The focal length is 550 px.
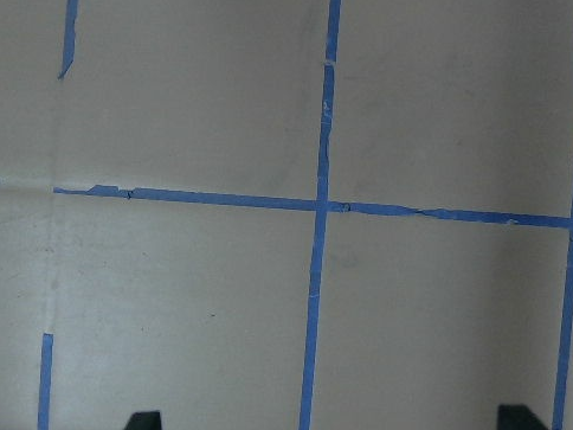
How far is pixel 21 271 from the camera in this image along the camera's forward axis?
20.39 inches

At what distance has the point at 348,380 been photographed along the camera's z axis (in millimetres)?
517

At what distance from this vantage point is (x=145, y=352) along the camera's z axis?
51.8 cm

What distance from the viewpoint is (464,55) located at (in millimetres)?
514

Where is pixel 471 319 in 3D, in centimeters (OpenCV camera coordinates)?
(17.4, 9.8, 51.7)

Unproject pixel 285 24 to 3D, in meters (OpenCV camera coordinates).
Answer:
(-0.001, -0.177, 0.515)

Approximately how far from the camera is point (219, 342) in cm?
51.8

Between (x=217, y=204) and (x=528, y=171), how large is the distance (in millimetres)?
293

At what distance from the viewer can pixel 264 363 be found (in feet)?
1.698

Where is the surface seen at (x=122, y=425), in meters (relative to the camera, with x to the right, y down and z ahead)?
(-0.155, 0.200, 0.518)

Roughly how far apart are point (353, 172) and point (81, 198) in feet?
0.842

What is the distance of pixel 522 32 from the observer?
0.514m

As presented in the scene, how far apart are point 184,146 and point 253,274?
0.137 m

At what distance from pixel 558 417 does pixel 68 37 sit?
58.3 cm

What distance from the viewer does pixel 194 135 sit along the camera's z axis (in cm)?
51.6

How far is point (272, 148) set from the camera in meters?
0.516

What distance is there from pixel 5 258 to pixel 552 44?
0.550 m

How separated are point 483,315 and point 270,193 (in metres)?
0.231
